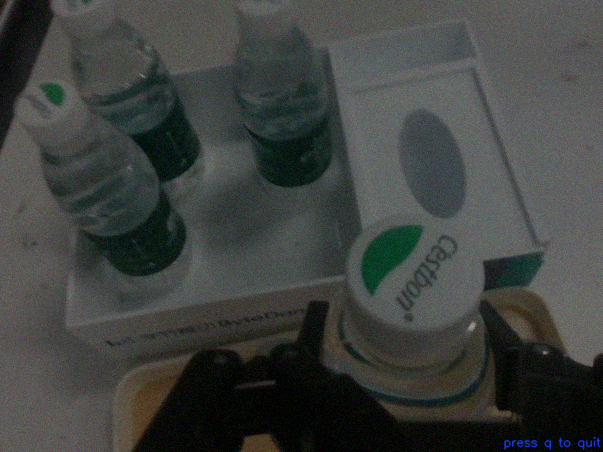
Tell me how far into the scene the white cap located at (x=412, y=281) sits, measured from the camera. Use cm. 13.6
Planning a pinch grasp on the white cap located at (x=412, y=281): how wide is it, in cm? 3.2
